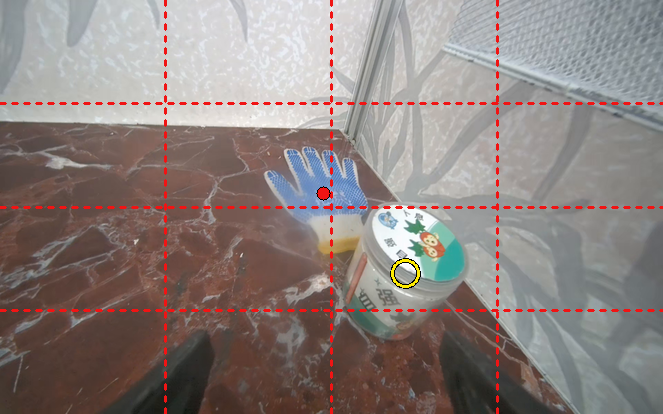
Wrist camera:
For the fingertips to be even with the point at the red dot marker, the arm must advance 25.0 cm.
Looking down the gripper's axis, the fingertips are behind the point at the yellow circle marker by 6.3 cm.
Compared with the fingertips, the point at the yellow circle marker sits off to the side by 5.8 cm to the right.
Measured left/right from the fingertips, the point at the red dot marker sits 0.4 cm to the right.
